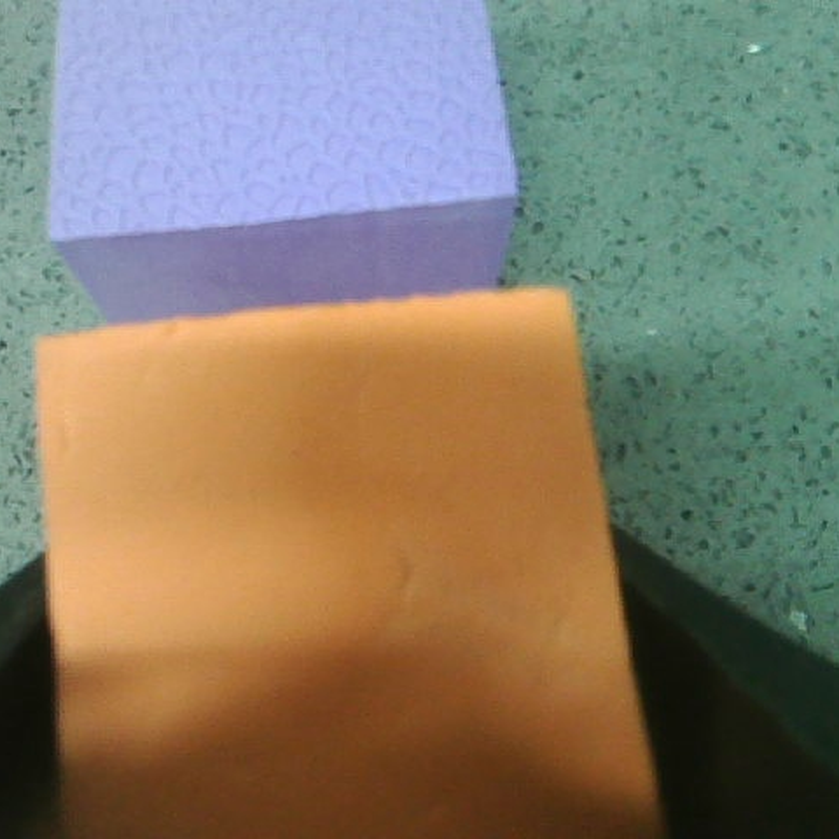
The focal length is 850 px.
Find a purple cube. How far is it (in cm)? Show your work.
Position in the image: (257, 152)
Endpoints: (53, 160), (513, 160)
Span in pixels = 513 − 53 = 460 px
Actual span ≈ 6.0 cm
Distance = focal length × actual span ÷ span in pixels = 850 × 6.0 ÷ 460 = 11.1 cm
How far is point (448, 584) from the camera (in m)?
0.081
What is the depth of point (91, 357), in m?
0.083
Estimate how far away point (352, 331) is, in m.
0.083
